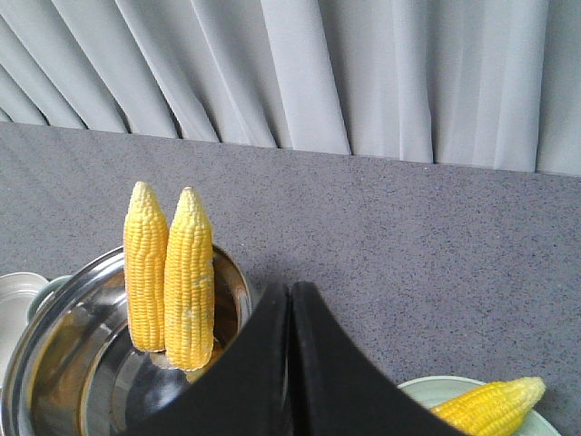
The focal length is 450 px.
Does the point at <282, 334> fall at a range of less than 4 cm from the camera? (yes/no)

no

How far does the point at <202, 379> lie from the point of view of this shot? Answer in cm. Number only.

7.3

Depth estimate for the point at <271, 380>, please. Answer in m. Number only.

0.073

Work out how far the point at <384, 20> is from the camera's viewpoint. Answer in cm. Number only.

52.6

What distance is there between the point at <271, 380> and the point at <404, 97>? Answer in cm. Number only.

54.7

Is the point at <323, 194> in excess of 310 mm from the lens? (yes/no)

yes

